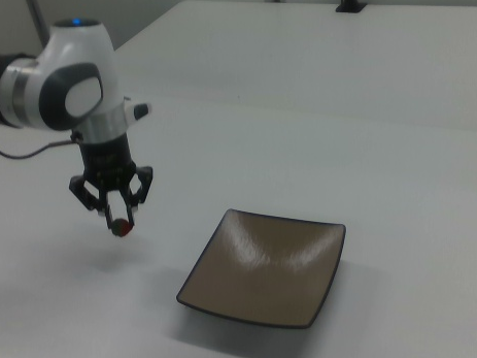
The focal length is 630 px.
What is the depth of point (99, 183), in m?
0.994
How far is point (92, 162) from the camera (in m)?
0.959
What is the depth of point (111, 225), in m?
1.051
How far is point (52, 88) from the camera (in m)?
0.807
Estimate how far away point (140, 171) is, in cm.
100.8
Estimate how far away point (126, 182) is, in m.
1.007
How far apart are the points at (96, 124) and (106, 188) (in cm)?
13.6
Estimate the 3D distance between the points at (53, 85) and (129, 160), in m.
0.223
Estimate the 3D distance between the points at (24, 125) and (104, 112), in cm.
12.0
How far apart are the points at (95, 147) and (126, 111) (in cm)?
7.1
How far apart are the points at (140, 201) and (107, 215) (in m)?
0.061
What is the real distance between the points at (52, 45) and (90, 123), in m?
0.130
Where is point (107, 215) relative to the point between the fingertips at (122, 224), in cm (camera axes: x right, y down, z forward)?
-2.0, -1.9, -2.5
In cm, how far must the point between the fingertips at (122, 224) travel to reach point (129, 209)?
4.1
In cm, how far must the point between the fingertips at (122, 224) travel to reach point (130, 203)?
5.4
